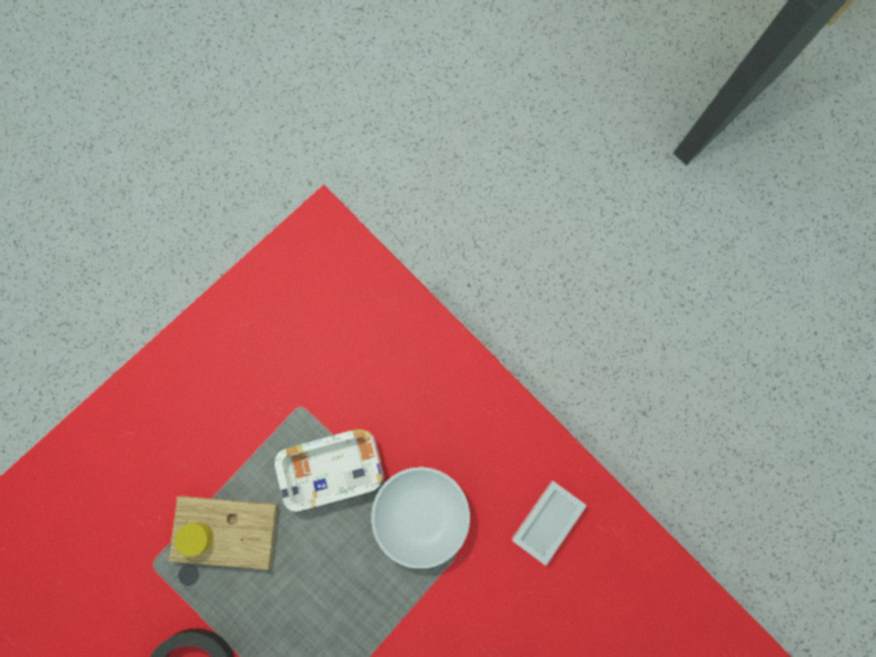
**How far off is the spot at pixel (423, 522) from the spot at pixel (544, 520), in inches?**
6 inches

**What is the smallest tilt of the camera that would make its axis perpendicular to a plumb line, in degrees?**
80°

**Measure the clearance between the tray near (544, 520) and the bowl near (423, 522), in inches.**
2 inches

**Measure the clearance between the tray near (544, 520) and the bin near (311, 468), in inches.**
7 inches

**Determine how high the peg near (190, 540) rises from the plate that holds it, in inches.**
1 inch

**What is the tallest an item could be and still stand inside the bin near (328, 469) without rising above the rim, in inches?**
1 inch

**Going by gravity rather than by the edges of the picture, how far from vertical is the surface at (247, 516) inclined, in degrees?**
90°

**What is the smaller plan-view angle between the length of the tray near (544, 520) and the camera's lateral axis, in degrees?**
54°

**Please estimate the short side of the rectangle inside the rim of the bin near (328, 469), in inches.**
2 inches

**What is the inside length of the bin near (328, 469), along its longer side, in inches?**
4 inches

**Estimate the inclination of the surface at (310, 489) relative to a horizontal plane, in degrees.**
0°

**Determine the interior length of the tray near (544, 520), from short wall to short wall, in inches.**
3 inches

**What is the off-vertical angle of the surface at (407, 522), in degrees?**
90°

